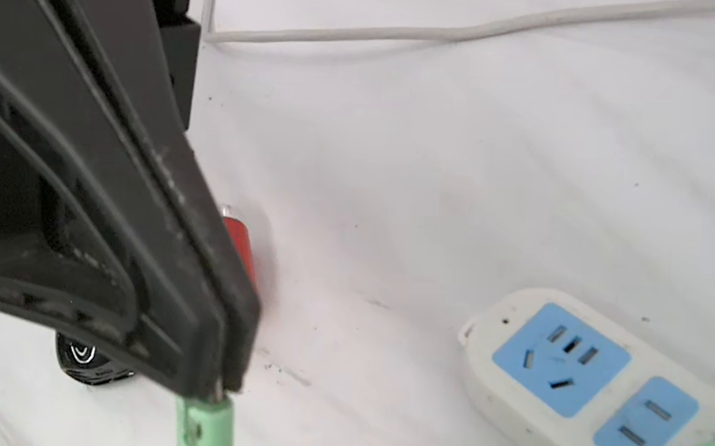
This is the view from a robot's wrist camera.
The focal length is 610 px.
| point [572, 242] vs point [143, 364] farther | point [572, 242] |
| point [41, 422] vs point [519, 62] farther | point [519, 62] |
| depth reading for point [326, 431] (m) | 0.276 |
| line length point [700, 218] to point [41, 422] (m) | 0.329 |
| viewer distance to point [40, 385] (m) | 0.310 |
